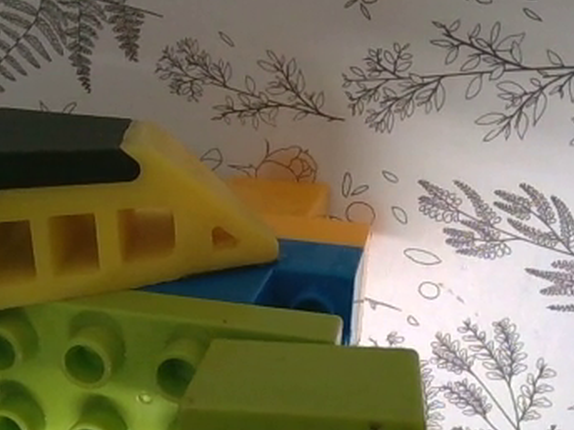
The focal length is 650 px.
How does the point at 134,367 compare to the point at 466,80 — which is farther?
the point at 466,80

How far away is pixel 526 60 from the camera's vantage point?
18.0cm

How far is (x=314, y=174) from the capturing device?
0.663 feet

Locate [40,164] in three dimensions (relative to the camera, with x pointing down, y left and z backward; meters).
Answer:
(-0.008, 0.039, -0.103)

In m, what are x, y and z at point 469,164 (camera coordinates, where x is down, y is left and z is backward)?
(-0.015, -0.053, -0.191)

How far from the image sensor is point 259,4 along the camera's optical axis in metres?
0.193

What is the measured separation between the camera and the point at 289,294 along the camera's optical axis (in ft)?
0.415

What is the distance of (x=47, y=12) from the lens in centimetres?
20.8

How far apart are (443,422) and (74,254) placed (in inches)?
5.85

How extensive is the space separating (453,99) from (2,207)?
0.129m

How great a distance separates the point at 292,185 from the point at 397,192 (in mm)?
32

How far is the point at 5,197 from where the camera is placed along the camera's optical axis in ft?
0.335

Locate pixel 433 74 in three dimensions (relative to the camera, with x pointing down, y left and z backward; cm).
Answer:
(-4.0, -4.2, -18.7)

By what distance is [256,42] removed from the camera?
196 mm

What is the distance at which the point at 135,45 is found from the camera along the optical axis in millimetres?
204

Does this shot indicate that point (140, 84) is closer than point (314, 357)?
No

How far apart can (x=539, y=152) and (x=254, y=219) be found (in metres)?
0.099

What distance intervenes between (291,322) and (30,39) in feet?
0.504

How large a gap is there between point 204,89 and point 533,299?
119 mm

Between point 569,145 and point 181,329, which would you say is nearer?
point 181,329

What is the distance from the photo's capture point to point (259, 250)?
126mm

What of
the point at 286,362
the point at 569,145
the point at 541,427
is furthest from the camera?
the point at 541,427

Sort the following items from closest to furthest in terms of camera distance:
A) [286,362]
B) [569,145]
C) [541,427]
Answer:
1. [286,362]
2. [569,145]
3. [541,427]
